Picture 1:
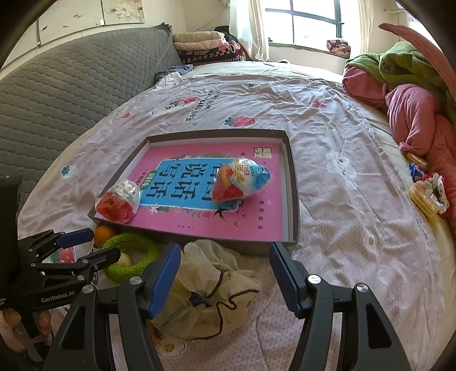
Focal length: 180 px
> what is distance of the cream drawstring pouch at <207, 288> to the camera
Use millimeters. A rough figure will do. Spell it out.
one hundred twenty-two millimetres
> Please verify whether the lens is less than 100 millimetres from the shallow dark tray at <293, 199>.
no
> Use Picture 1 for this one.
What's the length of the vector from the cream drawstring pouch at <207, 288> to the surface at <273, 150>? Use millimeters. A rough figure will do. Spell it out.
two hundred fifty-six millimetres
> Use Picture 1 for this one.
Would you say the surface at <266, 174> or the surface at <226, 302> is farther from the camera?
the surface at <266, 174>
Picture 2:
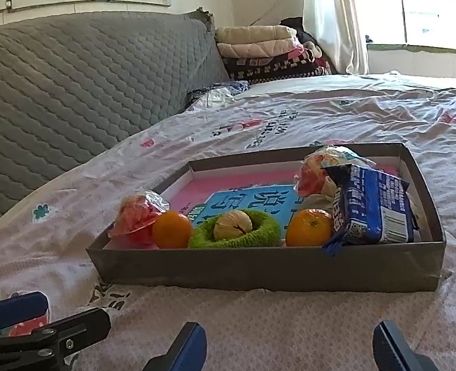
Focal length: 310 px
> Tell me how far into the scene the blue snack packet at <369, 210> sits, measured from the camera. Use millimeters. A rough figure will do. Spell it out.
one hundred sixty-seven millimetres
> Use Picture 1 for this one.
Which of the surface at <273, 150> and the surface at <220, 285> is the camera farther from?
the surface at <273, 150>
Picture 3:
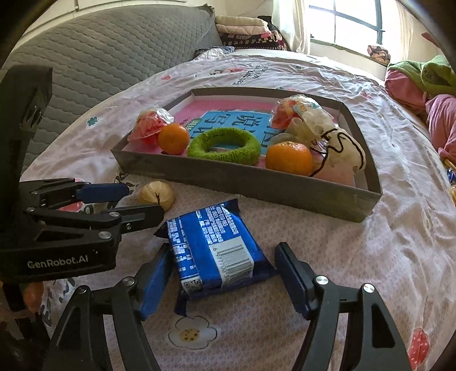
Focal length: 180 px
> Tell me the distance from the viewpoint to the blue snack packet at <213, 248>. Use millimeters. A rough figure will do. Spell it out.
one hundred two millimetres
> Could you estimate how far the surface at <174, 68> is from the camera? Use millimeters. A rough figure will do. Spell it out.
six hundred seventeen millimetres
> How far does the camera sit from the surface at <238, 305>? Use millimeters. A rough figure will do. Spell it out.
ninety-seven millimetres
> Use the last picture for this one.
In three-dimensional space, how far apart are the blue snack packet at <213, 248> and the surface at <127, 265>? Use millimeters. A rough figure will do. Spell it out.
eighty-five millimetres
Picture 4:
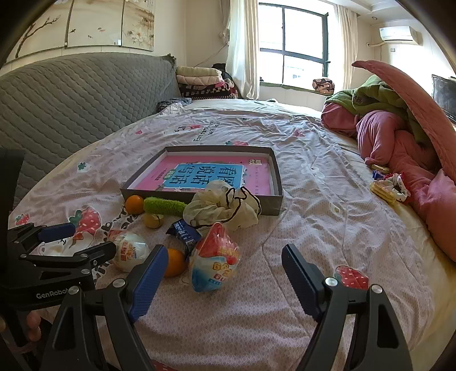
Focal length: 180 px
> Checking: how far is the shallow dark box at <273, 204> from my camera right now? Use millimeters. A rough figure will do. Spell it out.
two hundred seventy millimetres
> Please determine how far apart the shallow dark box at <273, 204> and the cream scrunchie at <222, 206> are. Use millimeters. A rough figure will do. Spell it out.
ninety-seven millimetres
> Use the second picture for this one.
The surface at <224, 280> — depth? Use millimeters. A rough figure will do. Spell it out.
two hundred fourteen millimetres
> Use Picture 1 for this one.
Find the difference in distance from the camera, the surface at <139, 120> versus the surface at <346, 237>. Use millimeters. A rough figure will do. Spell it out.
two hundred ninety-six millimetres
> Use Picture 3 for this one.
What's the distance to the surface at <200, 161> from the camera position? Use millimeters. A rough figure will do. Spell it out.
one hundred forty-five millimetres
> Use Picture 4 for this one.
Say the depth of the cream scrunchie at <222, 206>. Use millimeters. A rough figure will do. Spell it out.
two hundred thirteen millimetres
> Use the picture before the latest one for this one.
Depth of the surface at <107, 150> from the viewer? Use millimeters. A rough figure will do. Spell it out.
two hundred fifty-five millimetres
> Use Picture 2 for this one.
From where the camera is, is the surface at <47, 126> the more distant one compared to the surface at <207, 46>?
no
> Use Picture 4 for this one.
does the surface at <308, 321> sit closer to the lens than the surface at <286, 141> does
yes
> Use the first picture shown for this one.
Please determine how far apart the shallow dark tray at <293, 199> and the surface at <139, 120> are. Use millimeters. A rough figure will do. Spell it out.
five hundred twenty-seven millimetres
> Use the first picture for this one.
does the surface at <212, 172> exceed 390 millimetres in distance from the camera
no
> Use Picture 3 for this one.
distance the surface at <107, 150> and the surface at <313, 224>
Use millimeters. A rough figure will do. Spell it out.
three hundred thirty millimetres
